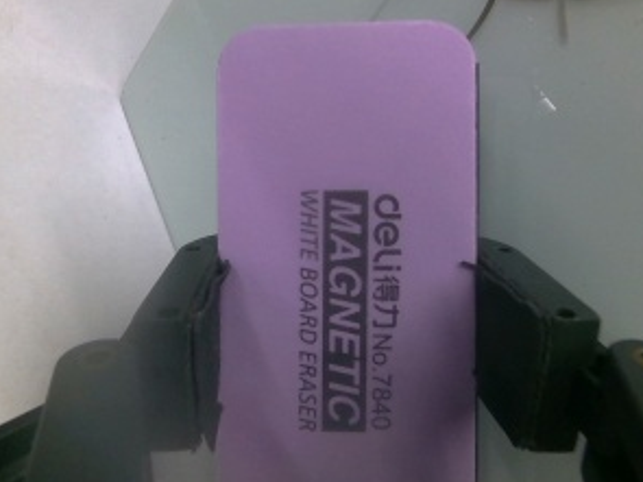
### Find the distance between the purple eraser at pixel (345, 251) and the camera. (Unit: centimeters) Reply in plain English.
The distance from the camera to the purple eraser at pixel (345, 251) is 8.8 cm.

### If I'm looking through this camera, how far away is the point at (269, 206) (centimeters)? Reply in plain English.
The point at (269, 206) sits 8.9 cm from the camera.

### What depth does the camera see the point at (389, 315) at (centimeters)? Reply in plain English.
The point at (389, 315) appears at a camera distance of 8.7 cm.

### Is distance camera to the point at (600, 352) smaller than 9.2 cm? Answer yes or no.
yes

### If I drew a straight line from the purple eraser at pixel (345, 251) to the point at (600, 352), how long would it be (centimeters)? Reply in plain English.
As the crow flies, the purple eraser at pixel (345, 251) to the point at (600, 352) is 4.3 cm.

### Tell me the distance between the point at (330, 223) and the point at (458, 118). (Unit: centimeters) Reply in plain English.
The straight-line distance between the point at (330, 223) and the point at (458, 118) is 3.0 cm.

